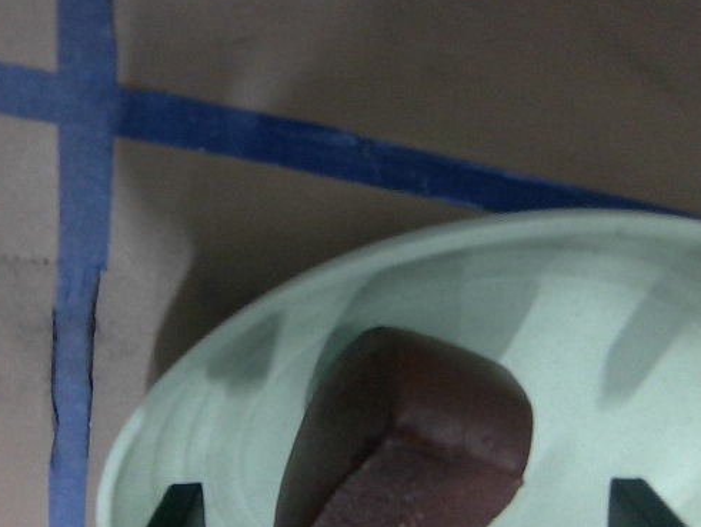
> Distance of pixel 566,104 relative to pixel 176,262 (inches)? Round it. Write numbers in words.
Three inches.
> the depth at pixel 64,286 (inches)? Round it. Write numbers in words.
Six inches.
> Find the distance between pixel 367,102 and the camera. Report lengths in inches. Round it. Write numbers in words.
Five inches.
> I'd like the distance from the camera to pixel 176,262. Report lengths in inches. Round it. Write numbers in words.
Six inches.
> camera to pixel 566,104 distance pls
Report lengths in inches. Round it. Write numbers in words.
Five inches.
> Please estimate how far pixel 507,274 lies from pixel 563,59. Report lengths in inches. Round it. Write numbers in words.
Two inches.
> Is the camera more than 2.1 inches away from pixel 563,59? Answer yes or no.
Yes.
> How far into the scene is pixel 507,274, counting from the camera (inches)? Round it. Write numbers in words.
Six inches.
